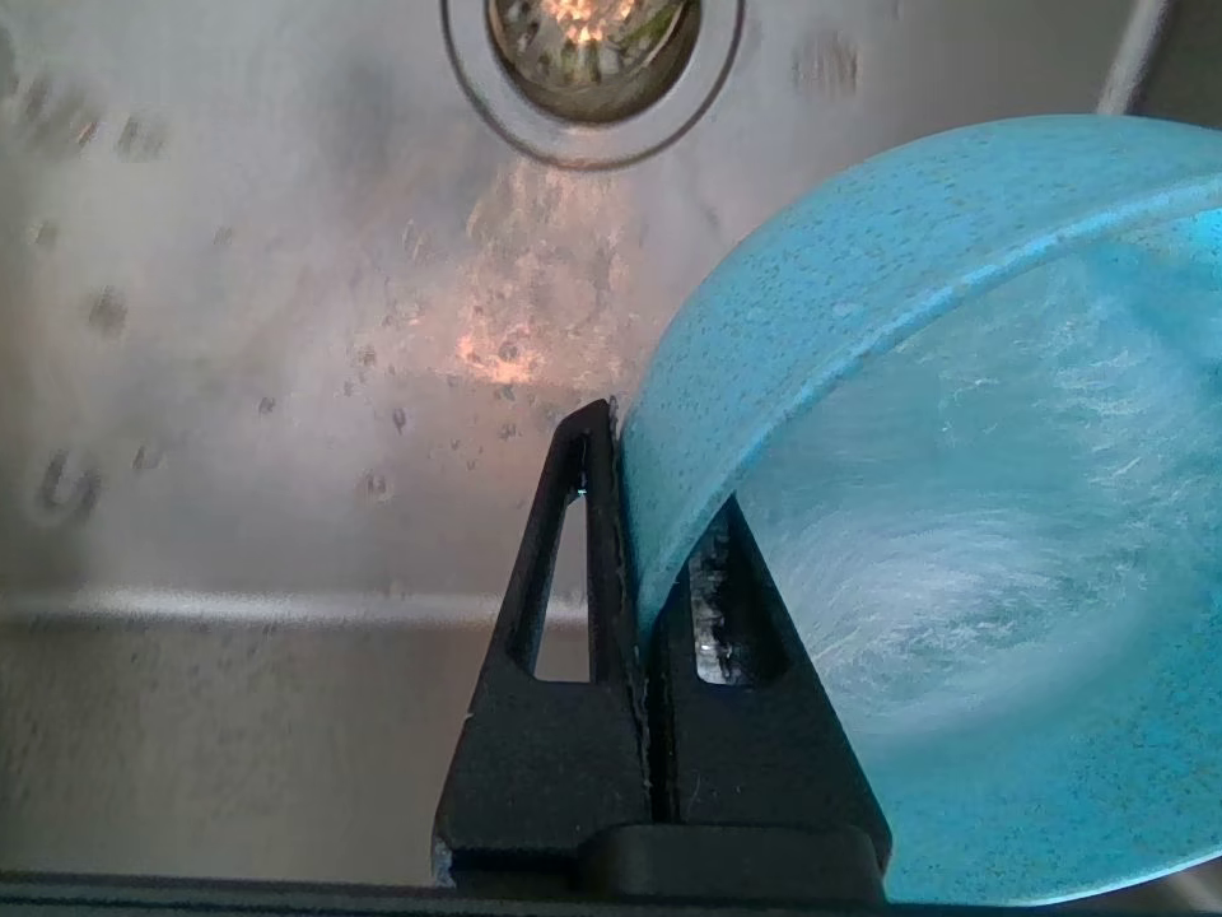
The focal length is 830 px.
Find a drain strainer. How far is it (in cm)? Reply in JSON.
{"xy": [591, 74], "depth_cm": 34.6}
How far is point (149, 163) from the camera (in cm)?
32.4
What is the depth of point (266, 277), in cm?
35.1
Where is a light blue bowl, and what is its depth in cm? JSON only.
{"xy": [1133, 743], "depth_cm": 13.6}
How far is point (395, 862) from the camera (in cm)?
29.3
